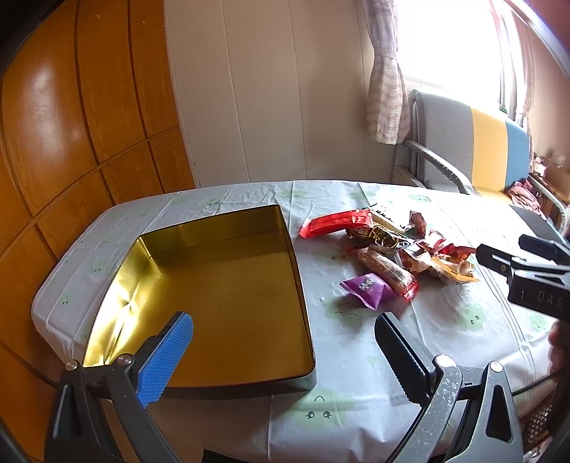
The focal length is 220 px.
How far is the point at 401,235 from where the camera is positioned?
0.994 ft

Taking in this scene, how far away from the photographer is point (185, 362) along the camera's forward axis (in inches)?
8.31

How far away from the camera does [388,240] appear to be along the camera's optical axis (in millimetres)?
294

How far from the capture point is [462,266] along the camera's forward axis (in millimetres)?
225

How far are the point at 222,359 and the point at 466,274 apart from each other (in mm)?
319

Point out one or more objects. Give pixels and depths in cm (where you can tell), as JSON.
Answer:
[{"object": "red packet", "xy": [335, 222], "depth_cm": 33.4}, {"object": "orange wooden wall", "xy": [71, 142]}, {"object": "purple packet", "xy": [368, 289], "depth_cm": 23.9}]

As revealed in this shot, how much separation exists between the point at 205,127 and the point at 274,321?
140.3cm

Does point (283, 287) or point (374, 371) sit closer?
point (374, 371)

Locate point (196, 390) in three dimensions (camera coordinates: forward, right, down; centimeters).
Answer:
(14.9, -7.4, 12.2)

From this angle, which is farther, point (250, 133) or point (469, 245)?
point (250, 133)

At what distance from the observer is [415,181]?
1.002 meters

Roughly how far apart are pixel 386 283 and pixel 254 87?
1311mm

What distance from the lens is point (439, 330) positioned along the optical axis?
7.93 inches

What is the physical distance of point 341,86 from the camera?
0.989m

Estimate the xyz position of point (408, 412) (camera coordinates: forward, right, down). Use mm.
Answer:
(141, 121, 158)

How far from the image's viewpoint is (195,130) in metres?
1.233

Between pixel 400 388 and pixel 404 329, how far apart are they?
14.5 centimetres

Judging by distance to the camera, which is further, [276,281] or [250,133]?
[250,133]
